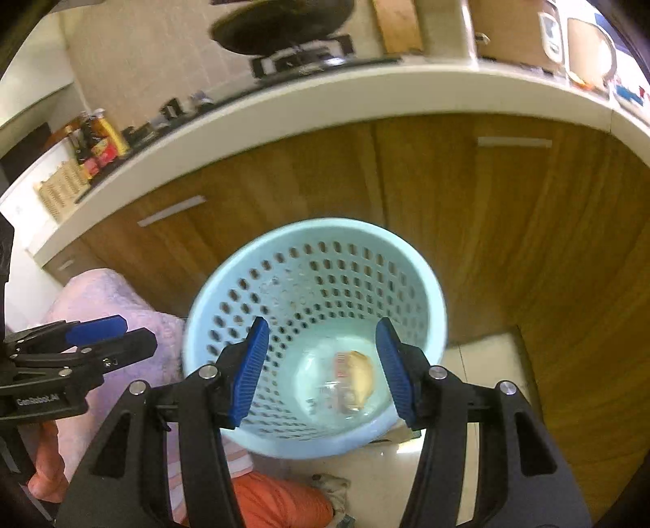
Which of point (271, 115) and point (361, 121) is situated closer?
point (271, 115)

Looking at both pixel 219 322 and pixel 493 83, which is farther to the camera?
pixel 219 322

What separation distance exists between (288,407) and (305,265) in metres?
0.230

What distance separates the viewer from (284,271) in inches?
14.16

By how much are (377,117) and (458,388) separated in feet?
0.817

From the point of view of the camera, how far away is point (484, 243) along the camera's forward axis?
1.253 ft

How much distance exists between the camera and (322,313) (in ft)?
1.435

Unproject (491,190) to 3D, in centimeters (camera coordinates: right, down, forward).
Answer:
(25.2, -11.0, 30.0)

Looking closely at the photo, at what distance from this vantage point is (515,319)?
2.051ft

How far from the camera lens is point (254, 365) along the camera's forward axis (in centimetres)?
9.6

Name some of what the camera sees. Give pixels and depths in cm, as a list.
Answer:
- trash (354, 378): 36.7 cm
- bin (228, 309): 31.2 cm
- glossy pale floor (479, 366): 70.3 cm

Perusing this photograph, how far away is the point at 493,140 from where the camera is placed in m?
0.238

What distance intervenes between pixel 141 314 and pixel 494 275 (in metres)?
0.654

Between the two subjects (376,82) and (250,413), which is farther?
(250,413)

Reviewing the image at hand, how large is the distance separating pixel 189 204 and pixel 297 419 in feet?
1.163

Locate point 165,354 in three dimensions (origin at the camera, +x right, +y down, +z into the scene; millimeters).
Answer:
(-229, 132, 295)

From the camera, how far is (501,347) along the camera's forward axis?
71.2cm

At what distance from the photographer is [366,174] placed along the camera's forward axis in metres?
0.298
